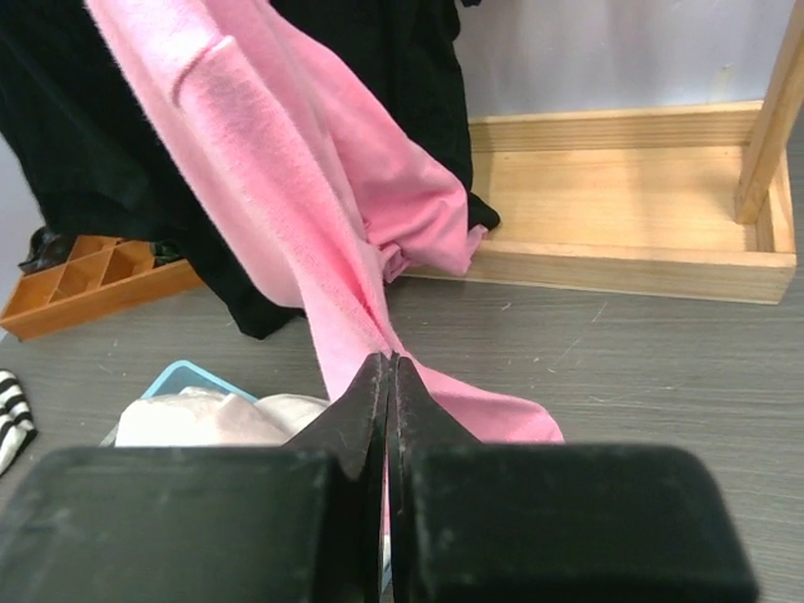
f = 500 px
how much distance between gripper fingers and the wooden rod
~424 millimeters
